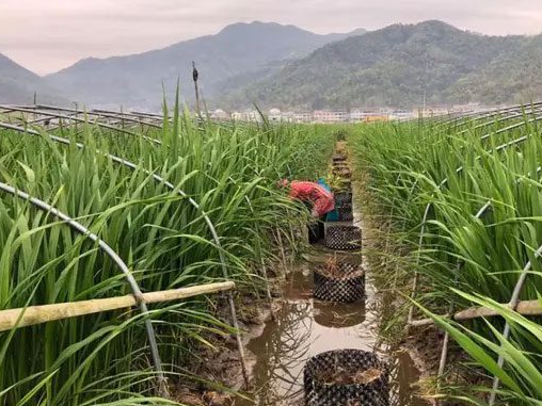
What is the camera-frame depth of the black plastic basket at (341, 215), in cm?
773.0
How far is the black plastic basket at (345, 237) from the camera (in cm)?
616.8
